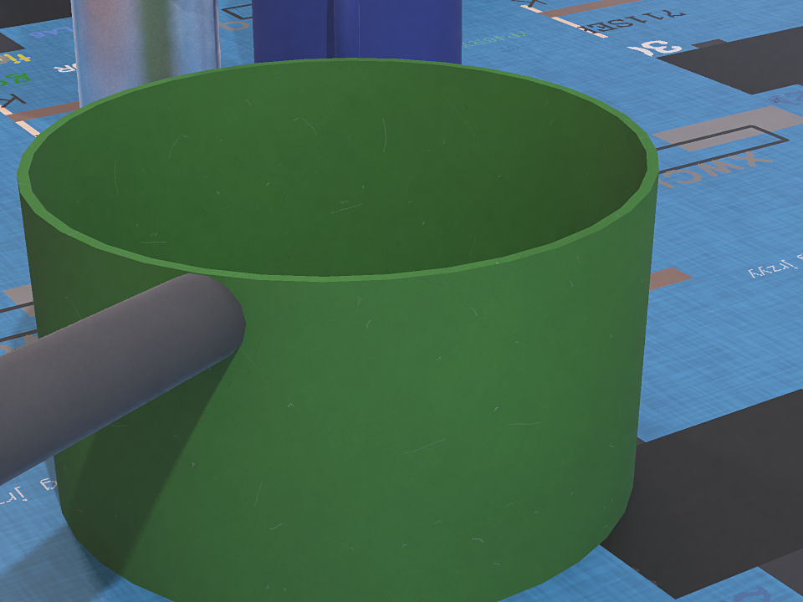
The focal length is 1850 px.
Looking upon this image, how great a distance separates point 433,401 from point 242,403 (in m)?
0.045

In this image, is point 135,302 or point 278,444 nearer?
point 135,302

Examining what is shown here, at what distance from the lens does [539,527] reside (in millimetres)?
468

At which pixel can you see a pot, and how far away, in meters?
[335,378], 0.429 meters

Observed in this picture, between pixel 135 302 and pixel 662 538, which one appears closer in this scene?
pixel 135 302

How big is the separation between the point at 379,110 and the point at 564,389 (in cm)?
15.2

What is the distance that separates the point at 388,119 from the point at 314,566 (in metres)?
0.174

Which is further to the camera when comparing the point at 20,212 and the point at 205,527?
the point at 20,212

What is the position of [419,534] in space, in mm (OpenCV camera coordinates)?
(4, 57, 452)

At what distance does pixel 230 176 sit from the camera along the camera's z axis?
0.575 m

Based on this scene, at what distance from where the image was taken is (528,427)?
17.80 inches

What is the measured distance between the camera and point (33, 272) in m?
0.477

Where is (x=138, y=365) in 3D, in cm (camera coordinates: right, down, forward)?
(-5.4, 1.3, 37.9)

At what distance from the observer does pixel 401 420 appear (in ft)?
1.431

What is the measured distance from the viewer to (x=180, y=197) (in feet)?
1.863

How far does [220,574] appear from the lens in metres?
0.460

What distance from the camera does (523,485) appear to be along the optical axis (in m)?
0.459
